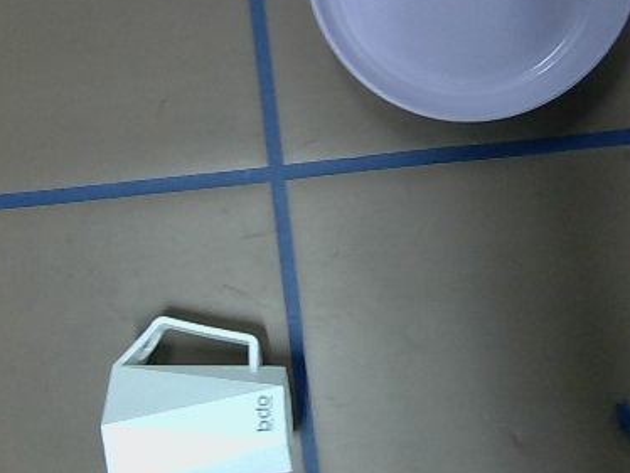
distance camera the point at (251, 460)
=> 46.7 cm
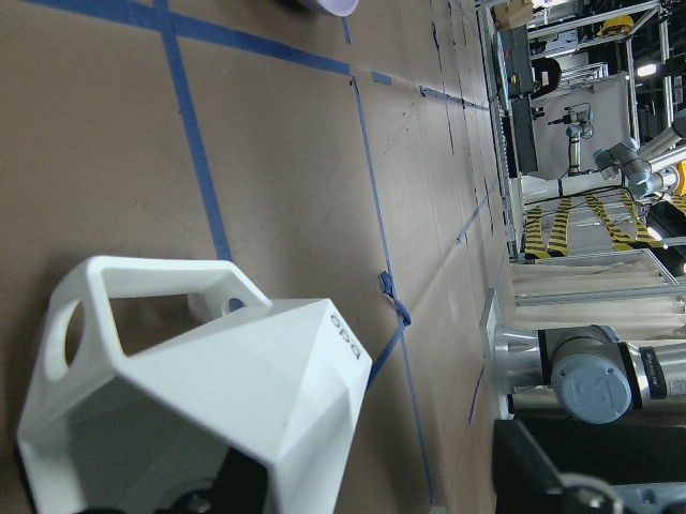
distance camera the point at (121, 120)
=> 18.0 cm
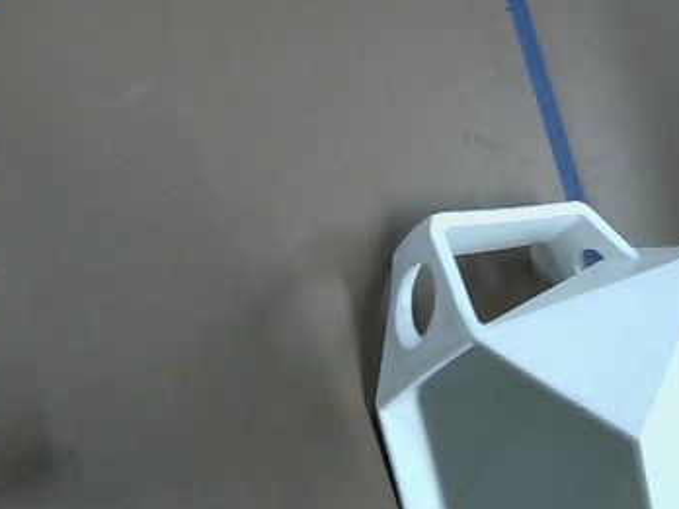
distance camera the point at (640, 305)
=> 22.5 cm
